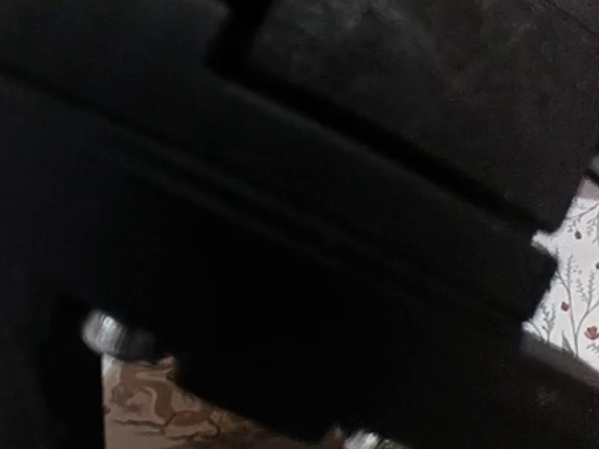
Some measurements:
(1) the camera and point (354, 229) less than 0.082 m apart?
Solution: yes
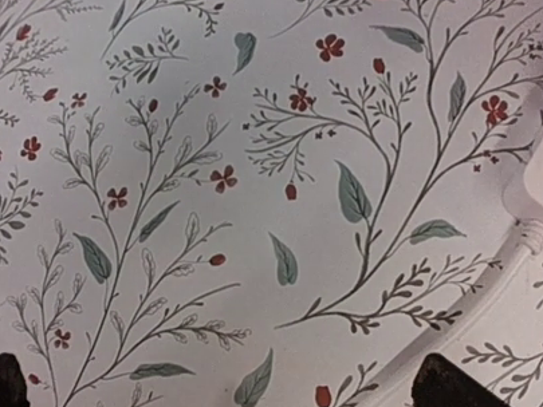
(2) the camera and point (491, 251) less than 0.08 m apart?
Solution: no
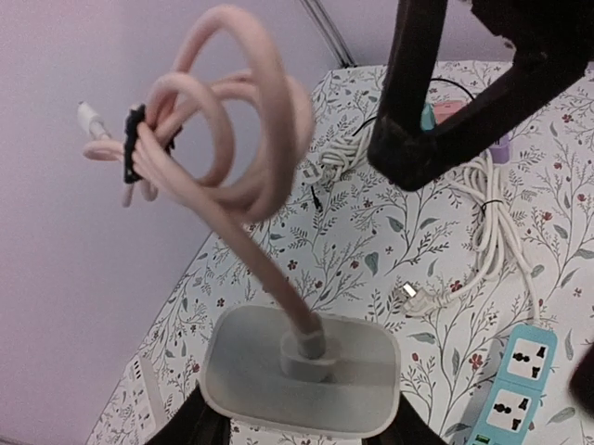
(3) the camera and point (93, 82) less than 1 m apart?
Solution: yes
